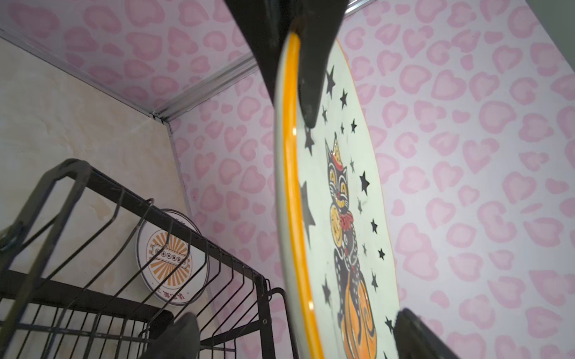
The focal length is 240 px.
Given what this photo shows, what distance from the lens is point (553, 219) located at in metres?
0.457

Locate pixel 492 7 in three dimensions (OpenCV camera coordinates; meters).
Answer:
(0.487, -0.383, 0.560)

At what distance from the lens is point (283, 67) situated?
0.230 feet

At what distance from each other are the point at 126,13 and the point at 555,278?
0.992 m

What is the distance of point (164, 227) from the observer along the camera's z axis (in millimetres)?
217

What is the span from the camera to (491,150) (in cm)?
51.1

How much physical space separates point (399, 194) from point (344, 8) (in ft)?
1.790

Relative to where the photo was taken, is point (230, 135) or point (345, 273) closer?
point (345, 273)

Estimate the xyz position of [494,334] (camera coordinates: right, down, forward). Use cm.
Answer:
(41.7, 29.2, 44.4)

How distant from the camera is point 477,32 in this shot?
561 millimetres

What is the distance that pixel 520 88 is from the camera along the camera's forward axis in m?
0.518

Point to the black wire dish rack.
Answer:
(70, 270)

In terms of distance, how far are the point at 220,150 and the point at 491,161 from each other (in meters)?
0.671

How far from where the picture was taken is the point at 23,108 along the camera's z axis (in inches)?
15.08

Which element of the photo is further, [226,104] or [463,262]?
[226,104]

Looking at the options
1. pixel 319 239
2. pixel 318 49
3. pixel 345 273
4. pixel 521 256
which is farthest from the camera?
pixel 521 256

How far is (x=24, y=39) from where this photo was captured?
0.480m
